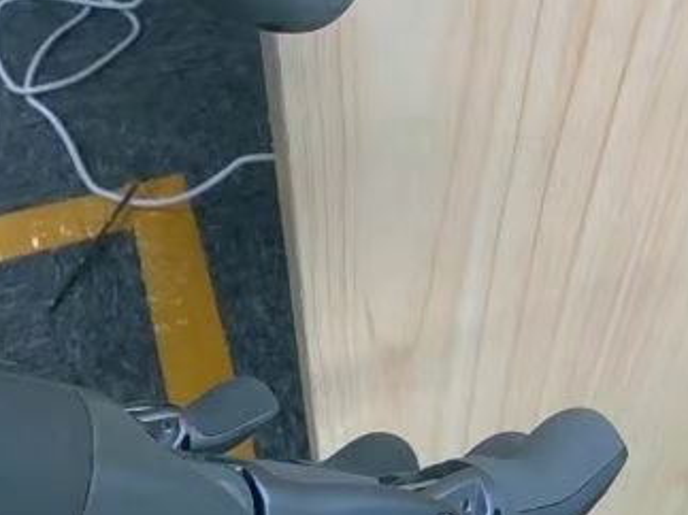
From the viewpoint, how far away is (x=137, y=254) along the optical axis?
0.899 metres

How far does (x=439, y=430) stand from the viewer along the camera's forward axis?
32.2cm

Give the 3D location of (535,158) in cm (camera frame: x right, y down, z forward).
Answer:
(4.8, -2.5, 22.7)

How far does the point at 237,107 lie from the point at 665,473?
0.698m

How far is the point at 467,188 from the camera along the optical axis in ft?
0.744

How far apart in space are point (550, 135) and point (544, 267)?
0.182ft

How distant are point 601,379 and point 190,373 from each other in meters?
0.536

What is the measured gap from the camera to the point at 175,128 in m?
1.004

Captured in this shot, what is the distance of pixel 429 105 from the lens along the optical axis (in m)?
0.200

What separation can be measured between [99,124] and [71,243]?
0.547ft

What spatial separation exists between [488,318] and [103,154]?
77.8cm

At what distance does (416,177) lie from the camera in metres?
0.218

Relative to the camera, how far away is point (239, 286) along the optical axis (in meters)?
0.872

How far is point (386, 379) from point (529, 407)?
0.074 m

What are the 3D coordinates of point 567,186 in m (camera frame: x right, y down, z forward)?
(0.059, -0.019, 0.239)

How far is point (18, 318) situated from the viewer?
85.9 centimetres

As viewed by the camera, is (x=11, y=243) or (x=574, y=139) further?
(x=11, y=243)

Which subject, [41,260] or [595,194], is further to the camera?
[41,260]

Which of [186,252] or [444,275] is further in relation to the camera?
[186,252]

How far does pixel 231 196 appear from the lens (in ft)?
3.084

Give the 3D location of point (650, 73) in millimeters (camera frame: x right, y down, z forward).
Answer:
(74, -44, 215)
